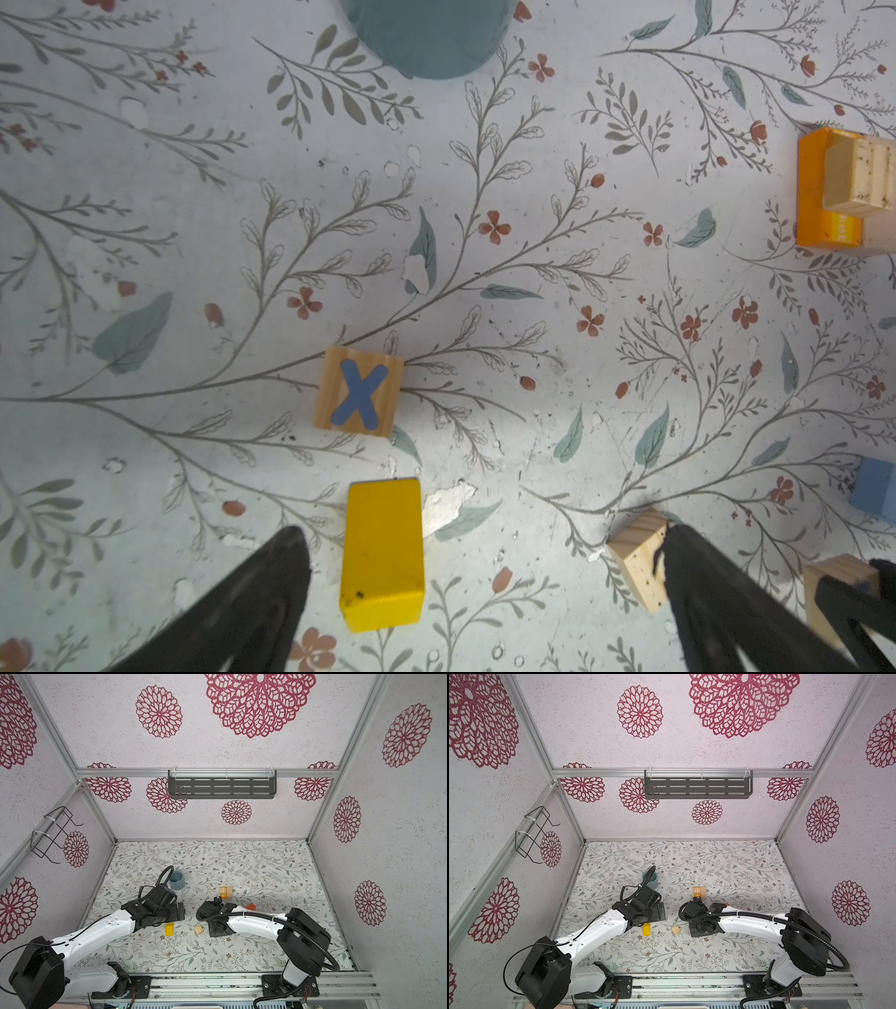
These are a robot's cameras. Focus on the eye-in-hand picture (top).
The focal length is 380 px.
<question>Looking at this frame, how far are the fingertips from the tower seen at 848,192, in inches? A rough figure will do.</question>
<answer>roughly 9 in</answer>
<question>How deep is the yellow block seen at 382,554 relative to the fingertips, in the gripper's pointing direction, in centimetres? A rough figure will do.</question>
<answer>roughly 3 cm</answer>
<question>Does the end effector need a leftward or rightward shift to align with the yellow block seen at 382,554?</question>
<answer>left</answer>
